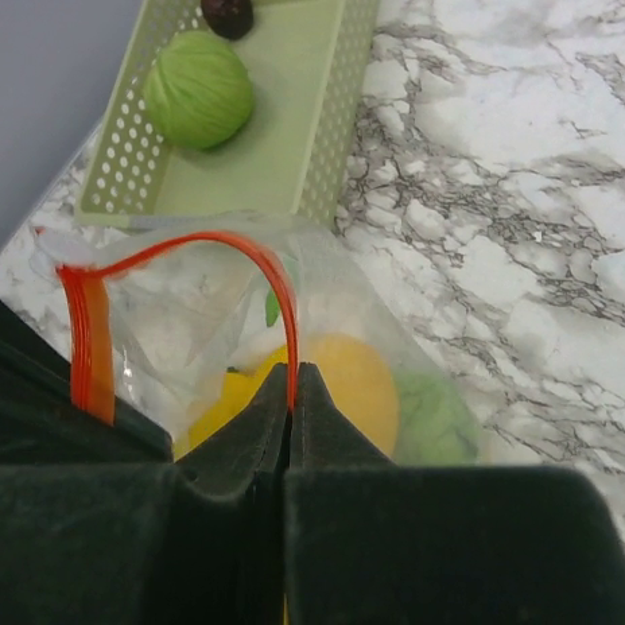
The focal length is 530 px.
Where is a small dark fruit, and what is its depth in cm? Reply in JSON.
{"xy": [226, 4], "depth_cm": 50.3}
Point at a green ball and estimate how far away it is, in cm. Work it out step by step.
Position in the image: (198, 89)
Endpoints: (159, 54), (237, 132)
Apparent size = √((237 − 159)² + (132 − 54)²) = 110 px
Actual size ≈ 9.0 cm
Distance = focal length × actual size / apparent size = 530 × 9.0 / 110 = 43.4 cm
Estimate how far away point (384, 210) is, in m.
0.427
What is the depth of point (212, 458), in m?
0.081
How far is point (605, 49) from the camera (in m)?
0.396
